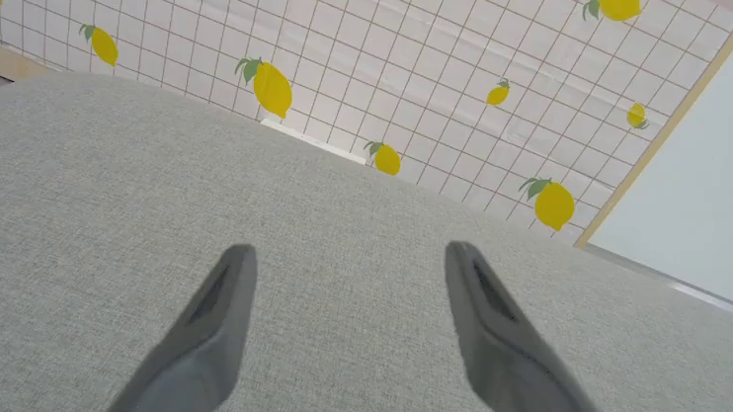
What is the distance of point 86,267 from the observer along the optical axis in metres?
0.223

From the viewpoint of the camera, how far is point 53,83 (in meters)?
0.385

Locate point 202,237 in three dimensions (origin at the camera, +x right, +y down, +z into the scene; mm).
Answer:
(-93, 18, 267)

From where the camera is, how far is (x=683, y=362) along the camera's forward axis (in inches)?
13.32

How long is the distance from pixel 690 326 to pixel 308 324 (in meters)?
0.329

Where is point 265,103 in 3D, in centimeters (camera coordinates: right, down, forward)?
(-19.7, -20.1, 93.7)

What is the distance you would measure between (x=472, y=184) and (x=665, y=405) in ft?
2.300

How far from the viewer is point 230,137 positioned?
15.15 inches

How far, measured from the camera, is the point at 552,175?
37.11 inches

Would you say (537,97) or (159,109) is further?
(537,97)

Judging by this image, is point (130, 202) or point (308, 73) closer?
point (130, 202)

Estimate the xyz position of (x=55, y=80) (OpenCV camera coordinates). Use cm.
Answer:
(-26.3, -10.7, 39.1)

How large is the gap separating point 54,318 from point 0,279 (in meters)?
0.035

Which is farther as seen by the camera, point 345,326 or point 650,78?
point 650,78

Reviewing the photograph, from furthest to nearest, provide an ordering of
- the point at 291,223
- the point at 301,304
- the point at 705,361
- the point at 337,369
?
1. the point at 705,361
2. the point at 291,223
3. the point at 301,304
4. the point at 337,369

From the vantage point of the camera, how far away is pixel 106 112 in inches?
14.01

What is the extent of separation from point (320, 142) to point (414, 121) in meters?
0.187

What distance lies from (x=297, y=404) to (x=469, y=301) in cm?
13.9

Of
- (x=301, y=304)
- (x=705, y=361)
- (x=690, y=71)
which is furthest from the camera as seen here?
(x=690, y=71)

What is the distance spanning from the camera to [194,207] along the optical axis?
0.286 metres

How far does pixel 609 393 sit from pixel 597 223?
774 mm

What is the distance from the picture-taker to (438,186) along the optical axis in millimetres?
968

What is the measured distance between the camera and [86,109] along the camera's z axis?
0.353 metres
